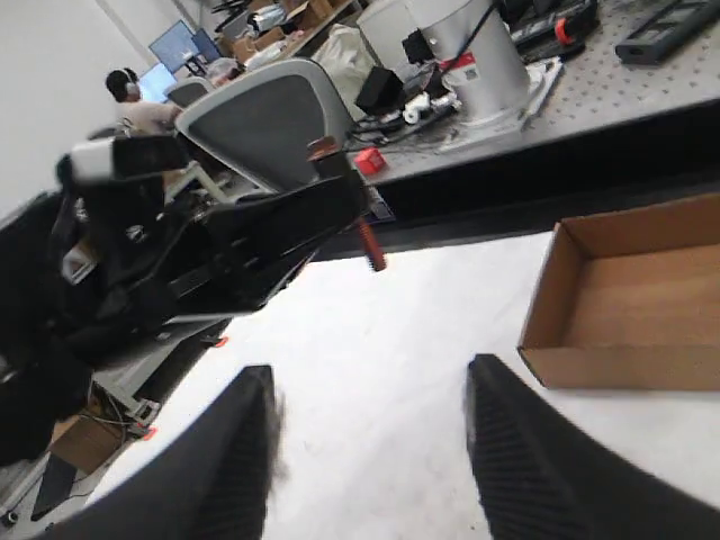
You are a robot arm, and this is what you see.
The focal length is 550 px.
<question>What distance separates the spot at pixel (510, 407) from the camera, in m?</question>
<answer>0.098 metres</answer>
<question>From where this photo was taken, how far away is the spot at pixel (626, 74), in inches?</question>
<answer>25.9 inches</answer>
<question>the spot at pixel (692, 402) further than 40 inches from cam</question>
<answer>nope</answer>
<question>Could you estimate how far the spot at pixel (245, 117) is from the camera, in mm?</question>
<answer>1416 millimetres</answer>
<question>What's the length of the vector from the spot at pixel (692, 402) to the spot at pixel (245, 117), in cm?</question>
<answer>124.4 centimetres</answer>
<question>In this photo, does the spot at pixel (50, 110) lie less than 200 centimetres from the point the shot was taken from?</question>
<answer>nope</answer>
